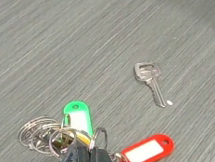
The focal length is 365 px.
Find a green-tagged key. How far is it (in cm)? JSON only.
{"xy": [76, 112], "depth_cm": 30.8}
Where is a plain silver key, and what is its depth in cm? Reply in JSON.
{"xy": [150, 83], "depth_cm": 33.7}
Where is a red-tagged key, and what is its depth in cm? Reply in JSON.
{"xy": [147, 151], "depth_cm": 28.6}
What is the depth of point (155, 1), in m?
0.402
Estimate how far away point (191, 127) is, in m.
0.311
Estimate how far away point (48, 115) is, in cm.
32.0
